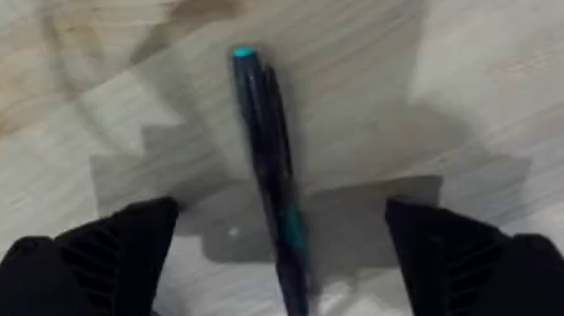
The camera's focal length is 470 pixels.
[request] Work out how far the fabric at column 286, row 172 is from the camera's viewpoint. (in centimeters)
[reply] no fabric in view
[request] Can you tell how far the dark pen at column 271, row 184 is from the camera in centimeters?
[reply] around 19 centimetres
